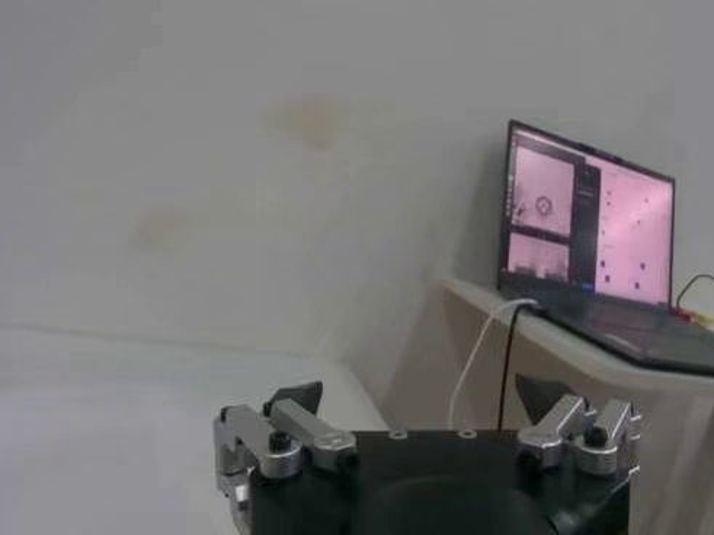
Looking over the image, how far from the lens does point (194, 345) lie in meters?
0.65

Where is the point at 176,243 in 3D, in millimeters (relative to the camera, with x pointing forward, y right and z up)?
(627, -226, 30)

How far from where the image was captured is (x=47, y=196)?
22.84 inches

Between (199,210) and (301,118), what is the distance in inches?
7.01

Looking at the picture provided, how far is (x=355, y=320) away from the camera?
28.34 inches

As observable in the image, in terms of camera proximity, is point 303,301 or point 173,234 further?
point 303,301

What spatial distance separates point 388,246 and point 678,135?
1.976 feet

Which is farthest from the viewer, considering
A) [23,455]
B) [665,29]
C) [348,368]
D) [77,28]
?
[665,29]

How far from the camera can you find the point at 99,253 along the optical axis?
0.60 meters

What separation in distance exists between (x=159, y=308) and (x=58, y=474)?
0.29 metres

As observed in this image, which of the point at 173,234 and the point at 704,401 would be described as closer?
the point at 173,234

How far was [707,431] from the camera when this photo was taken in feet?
2.68

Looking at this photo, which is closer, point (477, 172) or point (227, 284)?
point (227, 284)

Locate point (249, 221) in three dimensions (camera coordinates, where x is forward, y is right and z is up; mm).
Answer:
(649, -140, 60)

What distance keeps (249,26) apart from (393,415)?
591mm

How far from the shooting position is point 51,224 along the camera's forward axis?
58.4 centimetres

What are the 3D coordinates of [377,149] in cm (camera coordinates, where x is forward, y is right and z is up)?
(68.4, 3.0, 16.8)

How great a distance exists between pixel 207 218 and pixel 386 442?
52.6 centimetres

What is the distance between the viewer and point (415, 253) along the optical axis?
730 mm

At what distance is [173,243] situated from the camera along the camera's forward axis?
24.63 inches

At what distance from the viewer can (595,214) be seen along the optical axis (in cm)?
73.5

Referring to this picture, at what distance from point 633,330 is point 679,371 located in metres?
0.09

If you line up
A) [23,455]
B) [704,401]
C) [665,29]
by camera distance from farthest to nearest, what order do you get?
[704,401] → [665,29] → [23,455]
